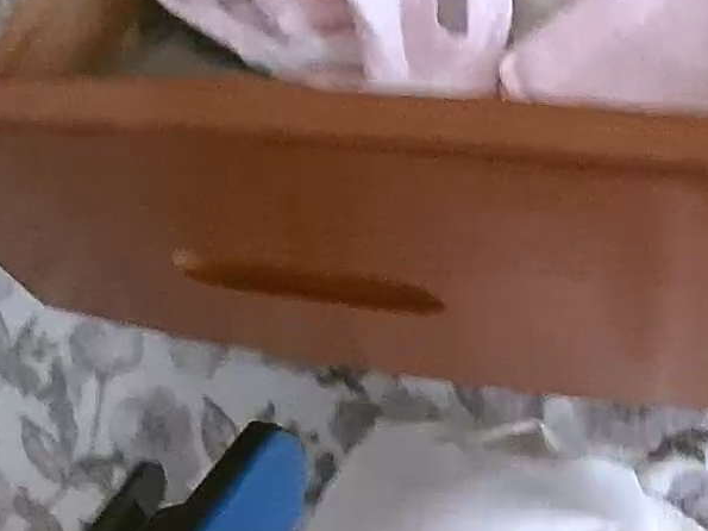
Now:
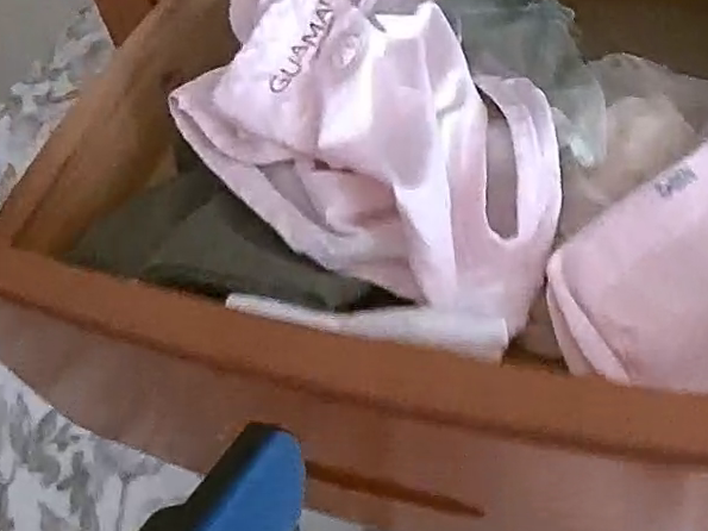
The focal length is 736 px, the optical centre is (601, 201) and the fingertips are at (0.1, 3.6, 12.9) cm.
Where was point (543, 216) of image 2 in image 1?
[494, 22]
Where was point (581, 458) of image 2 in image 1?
[547, 194]
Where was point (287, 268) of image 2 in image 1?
[243, 79]
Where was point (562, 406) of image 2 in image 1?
[521, 132]
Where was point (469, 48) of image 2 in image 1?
out of view
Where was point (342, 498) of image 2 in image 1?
[304, 315]
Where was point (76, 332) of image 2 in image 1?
[35, 142]
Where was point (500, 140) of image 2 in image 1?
out of view
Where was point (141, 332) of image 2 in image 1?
[95, 120]
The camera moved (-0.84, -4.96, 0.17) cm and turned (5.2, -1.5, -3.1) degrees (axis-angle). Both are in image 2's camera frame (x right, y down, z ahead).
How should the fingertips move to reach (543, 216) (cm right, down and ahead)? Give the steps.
Same point in image 1: (494, 22)
Lens distortion: small
Without the rotation = (494, 22) rotated by (-5.2, 1.5, 3.1) degrees = (523, 87)
Disparity in y = 87 - 216 = -129 px
Pixels from centre = 87 - 201 = -114 px
Depth = (focal length * move down - pixels from centre * move ahead) / disparity = (736 * (-4.96) - (-114) * 0.17) / (-129) = (-3650.56 - (-19.38)) / (-129) = -3631.18 / (-129) = 28.1 cm
Right of the camera = (x - centre x) * depth / focal length = (543 - 601) * 28.1 / 736 = -2.2 cm
Down from the camera = (y - centre y) * depth / focal length = (216 - 201) * 28.1 / 736 = 0.6 cm
From the fingertips = (right, down, depth) - fingertips = (-2.2, 0.6, 28.1) - (0.1, 3.6, 12.9) = (-2.3, -3.0, 15.2) cm
Would closing now pinch that exact spot? no
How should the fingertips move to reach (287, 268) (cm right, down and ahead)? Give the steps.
Same point in image 1: (243, 79)
Lens distortion: too large to triangulate
Estimated depth ≈ 23.1 cm
Right of the camera ≈ -10.6 cm
Down from the camera ≈ 2.3 cm
From the fingertips = (right, down, depth) - fingertips = (-10.6, 2.3, 23.1) - (0.1, 3.6, 12.9) = (-10.7, -1.3, 10.2) cm
Would closing now pinch that exact spot? no
